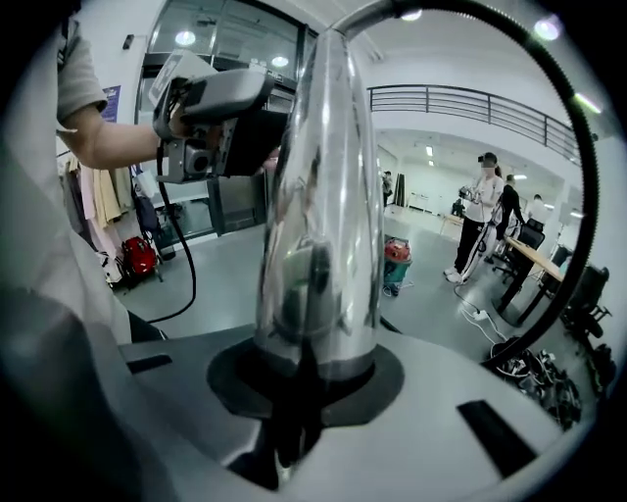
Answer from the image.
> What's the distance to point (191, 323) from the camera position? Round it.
About 0.9 m from the camera.
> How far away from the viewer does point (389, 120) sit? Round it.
Depth: 2.9 m.
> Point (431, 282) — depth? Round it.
The depth is 1.4 m.
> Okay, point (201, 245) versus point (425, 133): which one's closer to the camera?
It's point (201, 245).
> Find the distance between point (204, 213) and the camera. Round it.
2.0 m or so.
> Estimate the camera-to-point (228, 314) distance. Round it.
About 1.0 m from the camera.
